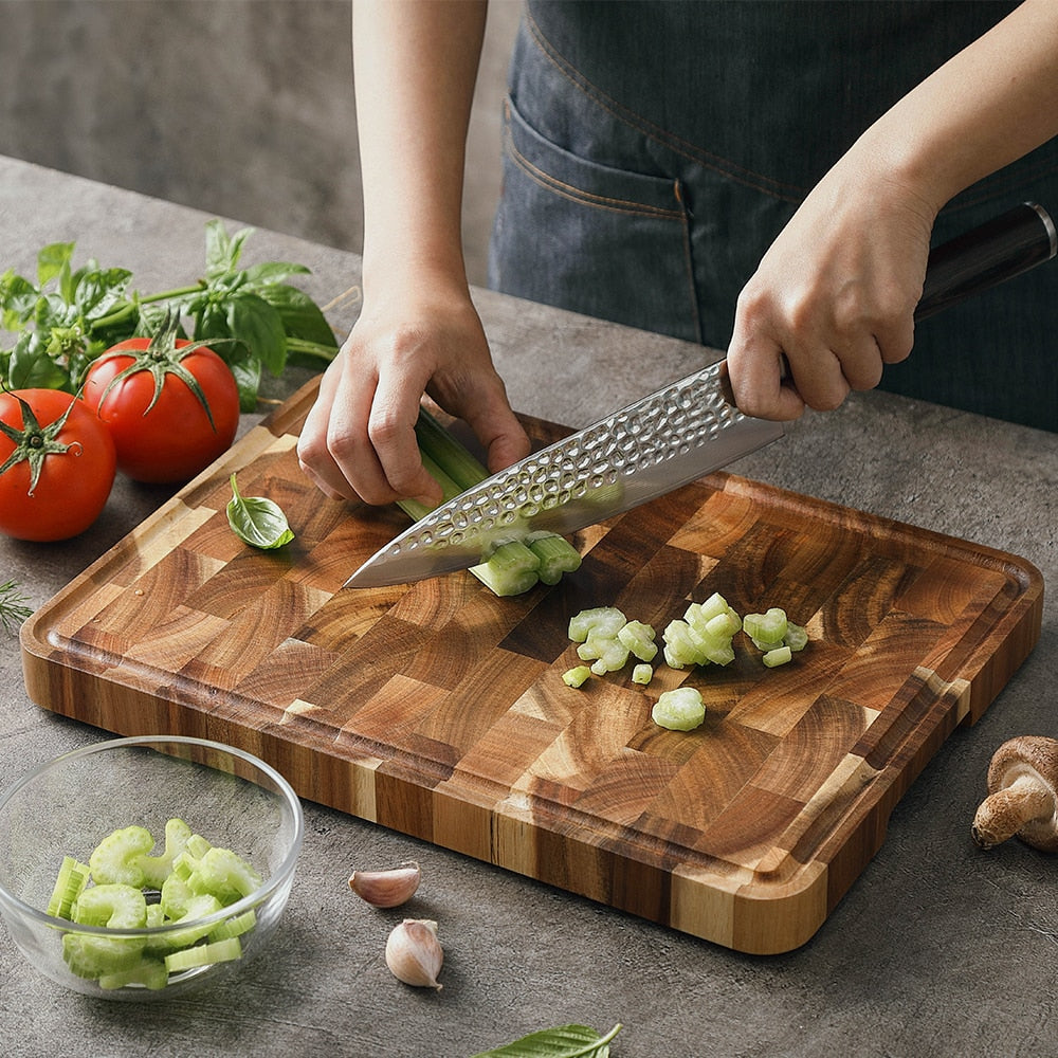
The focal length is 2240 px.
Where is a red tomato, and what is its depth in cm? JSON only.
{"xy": [172, 409], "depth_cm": 96.9}
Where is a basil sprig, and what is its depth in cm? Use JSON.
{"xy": [257, 521], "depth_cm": 92.9}
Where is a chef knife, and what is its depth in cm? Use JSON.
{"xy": [663, 436], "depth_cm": 90.8}
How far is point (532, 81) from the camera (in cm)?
113.1
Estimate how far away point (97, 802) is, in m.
0.803
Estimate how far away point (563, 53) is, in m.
1.101
